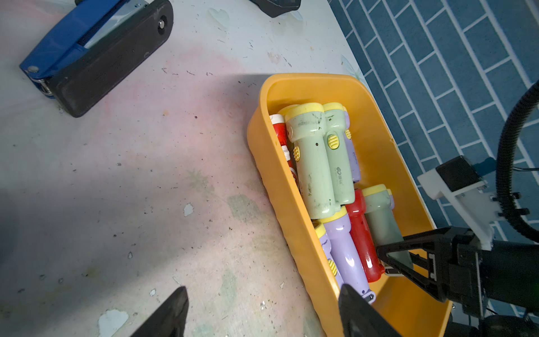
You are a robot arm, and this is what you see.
Input: I need the offset from my fingertips to the blue-and-black stapler at column 94, row 56 along my own left/right, up/down and forward/back axes. Measure in centimeters.
Output: left by 14.3 centimeters / up by 10.4 centimeters / forward by 12.5 centimeters
Input: How far does the arm still need to advance before the fingertips are even with the pale green flashlight at column 382, row 221, in centimeters?
Output: 15.8 centimeters
Input: Test item: indicate whether the pale green flashlight at column 382, row 221 is located left or right of the gripper.
Output: right
